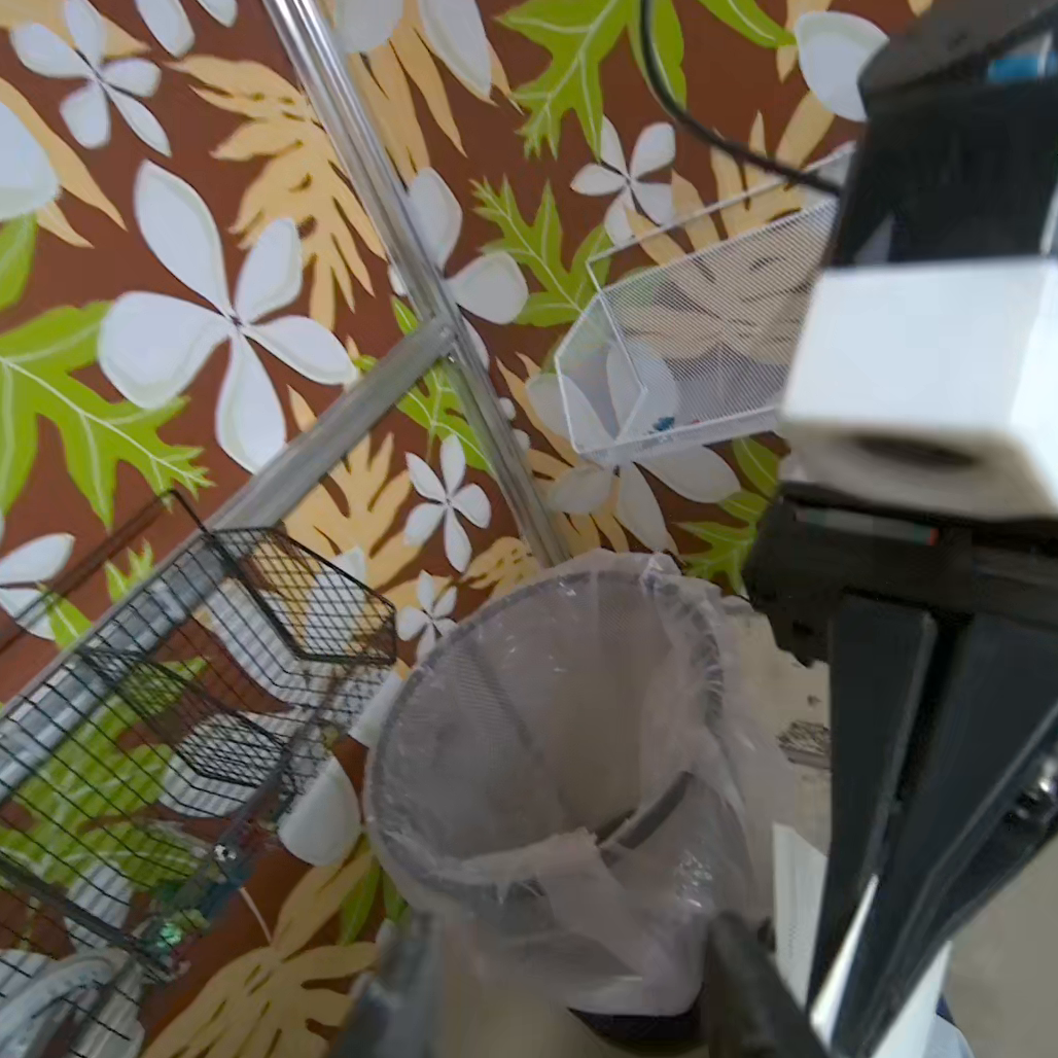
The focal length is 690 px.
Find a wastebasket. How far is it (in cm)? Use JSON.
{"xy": [572, 778], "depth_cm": 59.0}
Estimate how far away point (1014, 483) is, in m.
0.088
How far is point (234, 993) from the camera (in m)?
0.563
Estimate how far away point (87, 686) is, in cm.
44.5
